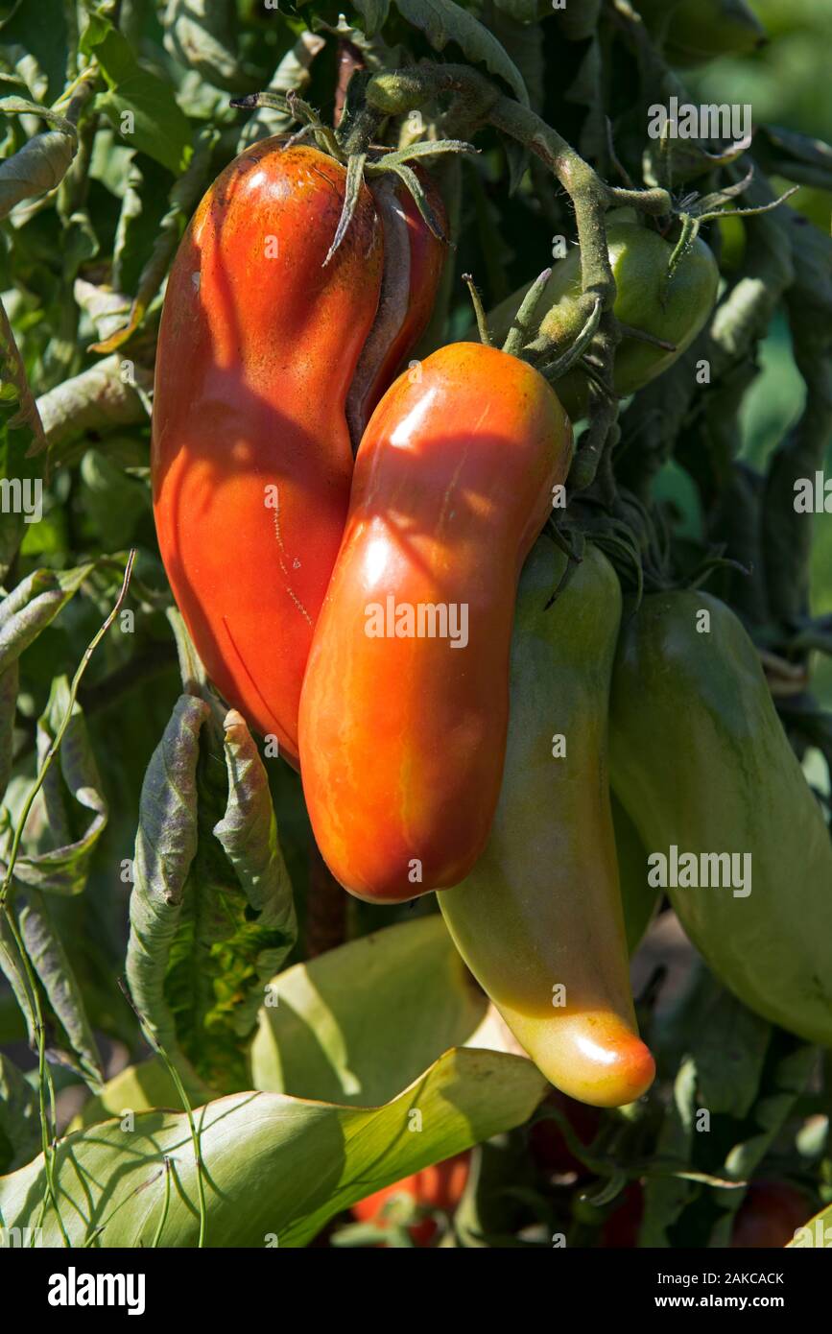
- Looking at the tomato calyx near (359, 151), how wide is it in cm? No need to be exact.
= 3
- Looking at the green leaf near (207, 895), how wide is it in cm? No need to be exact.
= 4
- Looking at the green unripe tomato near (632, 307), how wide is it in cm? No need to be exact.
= 4
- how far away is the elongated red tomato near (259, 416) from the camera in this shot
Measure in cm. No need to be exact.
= 43
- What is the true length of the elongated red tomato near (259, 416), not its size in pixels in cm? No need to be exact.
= 12
